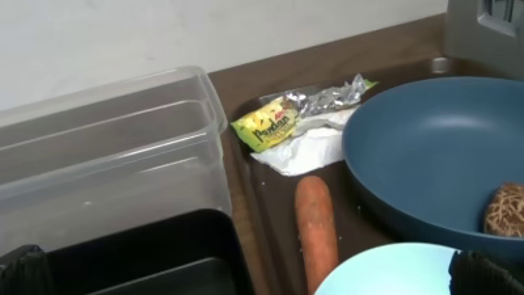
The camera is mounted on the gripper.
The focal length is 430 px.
Q: If this photo were turned upside down, would the carrot show up to the left or right of the light-blue cup?
A: Right
Q: If the carrot were pushed toward the right edge of the photo, would it get horizontally farther from the light-blue cup?
A: No
